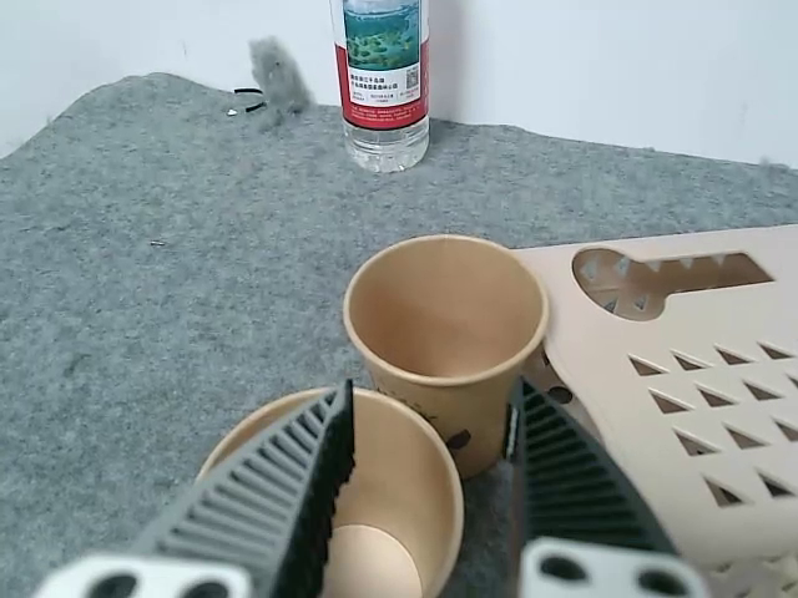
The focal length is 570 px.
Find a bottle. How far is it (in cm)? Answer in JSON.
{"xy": [384, 87], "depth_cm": 34.5}
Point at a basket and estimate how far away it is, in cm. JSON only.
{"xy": [698, 412], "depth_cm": 16.0}
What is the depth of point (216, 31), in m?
0.441
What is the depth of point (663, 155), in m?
0.391
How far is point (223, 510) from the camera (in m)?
0.089
